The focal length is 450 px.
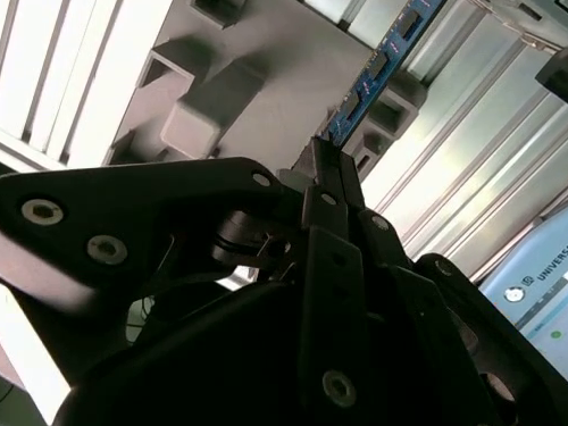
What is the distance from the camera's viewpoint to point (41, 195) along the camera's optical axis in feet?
0.26

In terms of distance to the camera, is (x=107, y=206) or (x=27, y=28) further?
(x=27, y=28)

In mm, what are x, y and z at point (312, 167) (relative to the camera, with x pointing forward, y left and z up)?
(143, -9, 15)

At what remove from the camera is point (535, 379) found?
0.09m

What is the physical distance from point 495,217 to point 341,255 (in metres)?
0.35

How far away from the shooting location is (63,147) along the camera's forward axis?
43.0cm

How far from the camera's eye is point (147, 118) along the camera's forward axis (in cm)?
39.4

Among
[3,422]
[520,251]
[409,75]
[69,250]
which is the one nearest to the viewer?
[69,250]

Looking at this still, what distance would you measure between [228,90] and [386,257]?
0.701 ft

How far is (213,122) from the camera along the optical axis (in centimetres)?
23.8

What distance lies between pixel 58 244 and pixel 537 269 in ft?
1.31

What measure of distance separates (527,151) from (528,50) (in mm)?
82

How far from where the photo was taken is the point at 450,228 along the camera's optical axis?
0.41m

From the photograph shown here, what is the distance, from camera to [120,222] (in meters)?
0.08

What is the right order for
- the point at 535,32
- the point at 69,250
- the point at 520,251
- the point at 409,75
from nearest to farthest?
1. the point at 69,250
2. the point at 535,32
3. the point at 409,75
4. the point at 520,251

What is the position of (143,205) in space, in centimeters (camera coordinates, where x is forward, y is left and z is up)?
(8.6, 2.7, 0.2)

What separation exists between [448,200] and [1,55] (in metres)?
0.41

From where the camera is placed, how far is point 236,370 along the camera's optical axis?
68mm

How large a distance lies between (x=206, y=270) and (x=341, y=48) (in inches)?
10.94

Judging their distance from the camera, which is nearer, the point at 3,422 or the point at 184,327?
the point at 184,327

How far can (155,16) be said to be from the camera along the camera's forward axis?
1.159ft

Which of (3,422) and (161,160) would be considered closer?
(161,160)

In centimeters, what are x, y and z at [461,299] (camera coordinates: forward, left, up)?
(11.1, -4.4, -2.2)
